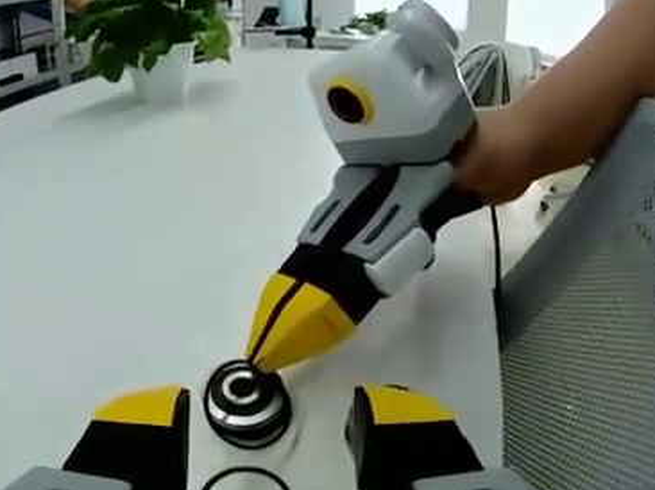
In this image, the depth of the small metal wheel at <246, 401> is roughly 6.6 in.
Compared with point <156, 149>, point <167, 117> is farther from the lens by 5.3 in.
Point <278, 204> and the small metal wheel at <246, 401> are 9.1 in apart.
